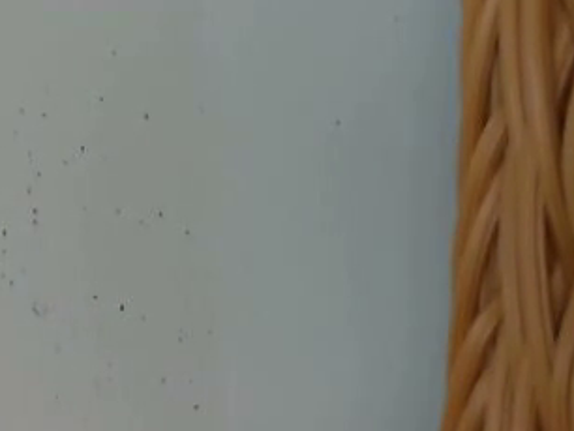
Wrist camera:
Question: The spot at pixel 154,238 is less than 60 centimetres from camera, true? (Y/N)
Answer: Y.

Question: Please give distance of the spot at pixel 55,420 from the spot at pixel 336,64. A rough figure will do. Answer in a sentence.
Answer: Taking depth into account, the spot at pixel 55,420 and the spot at pixel 336,64 are 10 centimetres apart.

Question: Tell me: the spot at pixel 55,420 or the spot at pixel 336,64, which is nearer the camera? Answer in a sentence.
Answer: In the depth comparison of the spot at pixel 55,420 and the spot at pixel 336,64, the closer one is the spot at pixel 55,420.

